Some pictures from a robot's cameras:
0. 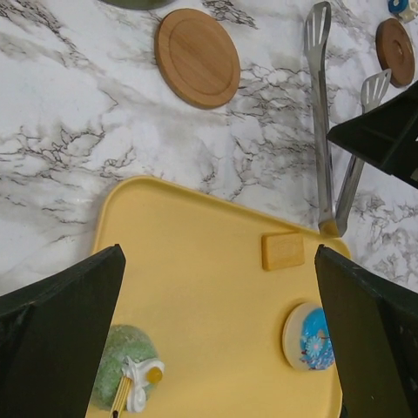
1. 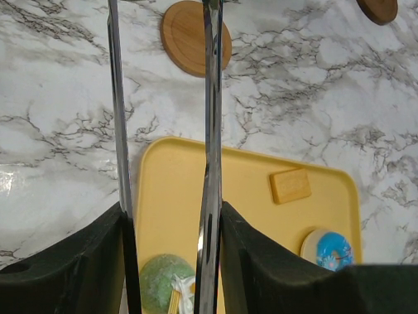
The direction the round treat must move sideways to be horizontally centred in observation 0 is left.
